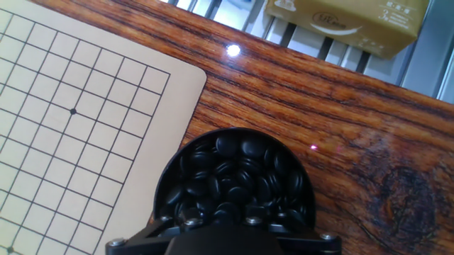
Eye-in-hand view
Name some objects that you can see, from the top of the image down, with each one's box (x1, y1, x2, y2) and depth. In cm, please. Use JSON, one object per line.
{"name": "beige go board", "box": [0, 0, 206, 255], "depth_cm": 30.5}
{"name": "yellow tissue package", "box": [265, 0, 429, 59], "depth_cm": 27.5}
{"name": "black bowl", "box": [154, 128, 316, 229], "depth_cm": 26.4}

